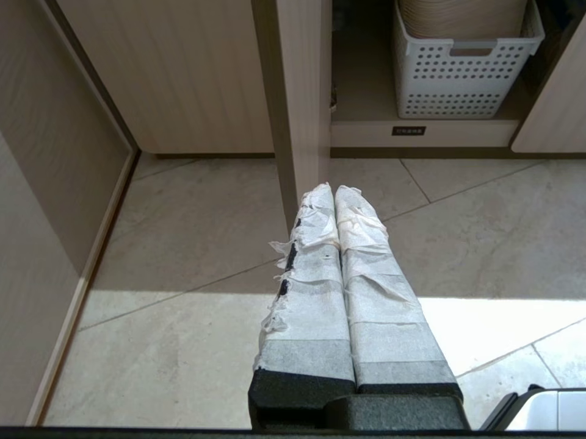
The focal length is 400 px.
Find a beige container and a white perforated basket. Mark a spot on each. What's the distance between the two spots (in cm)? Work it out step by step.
Beige container: at (436, 19), depth ≈ 71.5 cm
White perforated basket: at (453, 84), depth ≈ 81.1 cm
Offset across the image ≈ 10.8 cm
Depth offset = 81.1 - 71.5 = 9.6 cm
Straight-line distance = sqrt(offset across the image^2 + depth offset^2) = sqrt(10.8^2 + 9.6^2) = 14.4 cm
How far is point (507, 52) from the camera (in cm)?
73.7
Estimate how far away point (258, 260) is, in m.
0.80
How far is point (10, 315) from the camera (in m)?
0.59
